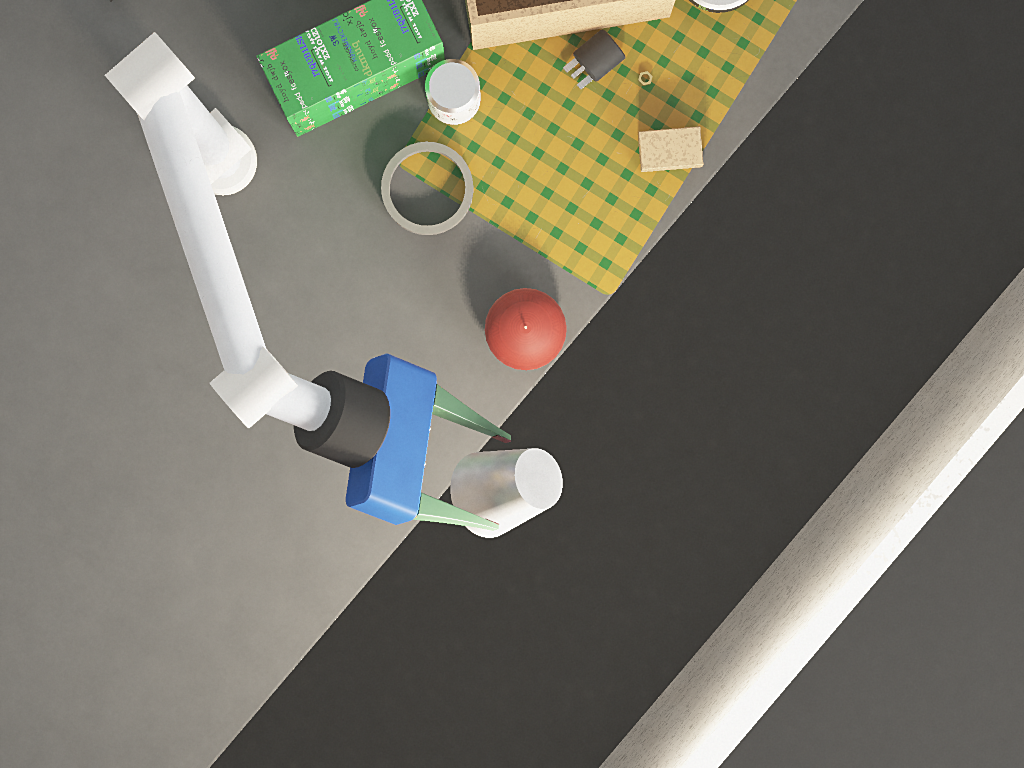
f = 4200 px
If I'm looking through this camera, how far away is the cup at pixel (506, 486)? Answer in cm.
381 centimetres
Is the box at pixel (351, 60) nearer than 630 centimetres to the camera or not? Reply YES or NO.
YES
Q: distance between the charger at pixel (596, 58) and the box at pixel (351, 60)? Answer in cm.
29 centimetres
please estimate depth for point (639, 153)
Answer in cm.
421 centimetres
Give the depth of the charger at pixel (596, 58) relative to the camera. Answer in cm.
418 centimetres
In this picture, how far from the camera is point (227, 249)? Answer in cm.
365 centimetres
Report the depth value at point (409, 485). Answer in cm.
375 centimetres
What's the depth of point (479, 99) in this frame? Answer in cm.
416 centimetres
